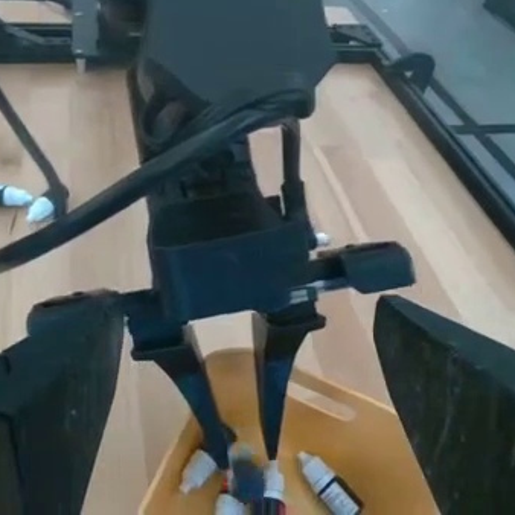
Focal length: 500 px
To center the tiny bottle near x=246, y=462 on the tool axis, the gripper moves 2 centimeters to the right and 19 centimeters down.
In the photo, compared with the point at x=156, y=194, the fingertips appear lower.
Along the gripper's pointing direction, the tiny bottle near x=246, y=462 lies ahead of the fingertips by 15 centimeters.
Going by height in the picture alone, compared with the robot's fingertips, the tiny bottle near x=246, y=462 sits lower.
